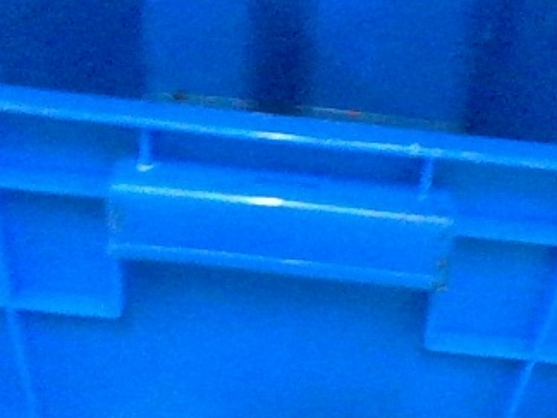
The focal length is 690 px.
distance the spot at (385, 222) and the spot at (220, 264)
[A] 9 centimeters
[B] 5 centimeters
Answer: [B]
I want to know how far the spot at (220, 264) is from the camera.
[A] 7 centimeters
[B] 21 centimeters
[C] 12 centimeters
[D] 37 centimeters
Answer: [B]
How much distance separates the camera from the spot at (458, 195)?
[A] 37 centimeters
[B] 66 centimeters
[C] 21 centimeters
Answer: [C]
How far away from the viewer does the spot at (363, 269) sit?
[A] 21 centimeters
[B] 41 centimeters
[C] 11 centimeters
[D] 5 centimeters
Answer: [A]
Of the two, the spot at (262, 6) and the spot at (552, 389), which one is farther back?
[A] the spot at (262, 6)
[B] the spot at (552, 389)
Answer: [A]
